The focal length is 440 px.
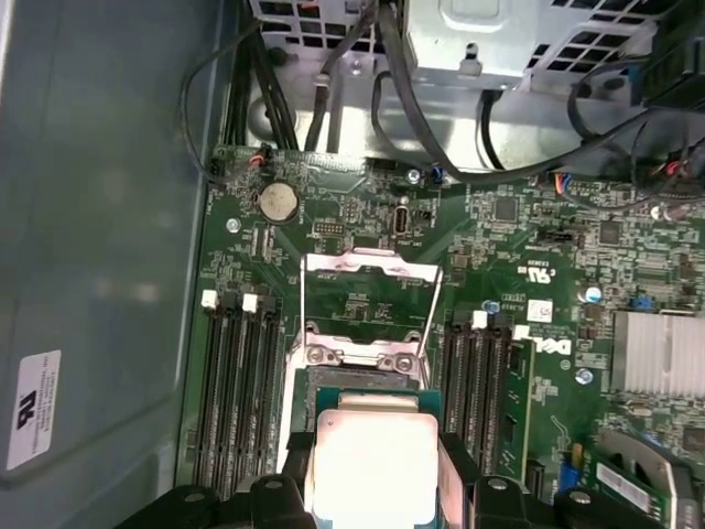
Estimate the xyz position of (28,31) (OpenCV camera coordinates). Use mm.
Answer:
(-73, -53, 97)

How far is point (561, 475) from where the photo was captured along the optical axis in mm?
228

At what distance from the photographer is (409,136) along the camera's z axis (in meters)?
0.253

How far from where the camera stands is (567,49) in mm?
227

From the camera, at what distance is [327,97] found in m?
0.255

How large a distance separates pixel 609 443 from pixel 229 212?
8.65 inches

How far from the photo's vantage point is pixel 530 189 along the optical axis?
9.38 inches

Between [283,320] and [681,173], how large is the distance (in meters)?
0.229

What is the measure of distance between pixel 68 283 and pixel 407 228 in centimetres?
15.9

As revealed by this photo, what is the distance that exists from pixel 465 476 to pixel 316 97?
21.5 cm

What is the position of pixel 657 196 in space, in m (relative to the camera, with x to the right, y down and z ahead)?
(0.165, -0.039, 0.233)

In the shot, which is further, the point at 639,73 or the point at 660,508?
the point at 639,73

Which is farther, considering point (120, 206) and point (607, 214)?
point (607, 214)

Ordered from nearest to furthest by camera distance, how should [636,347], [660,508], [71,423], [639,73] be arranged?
[71,423] < [660,508] < [639,73] < [636,347]

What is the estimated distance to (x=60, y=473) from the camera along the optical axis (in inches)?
5.32

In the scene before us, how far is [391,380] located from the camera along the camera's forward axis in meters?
0.227

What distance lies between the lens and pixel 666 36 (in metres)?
0.185

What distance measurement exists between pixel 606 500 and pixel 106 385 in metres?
0.159

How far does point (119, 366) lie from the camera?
6.54 inches

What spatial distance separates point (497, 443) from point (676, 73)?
0.602 ft

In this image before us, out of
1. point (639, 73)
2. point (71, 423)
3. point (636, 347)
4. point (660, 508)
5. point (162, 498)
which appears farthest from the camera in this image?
point (636, 347)

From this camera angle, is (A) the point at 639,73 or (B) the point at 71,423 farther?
(A) the point at 639,73

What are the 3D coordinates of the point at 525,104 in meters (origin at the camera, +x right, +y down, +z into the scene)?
(0.103, -0.097, 0.256)
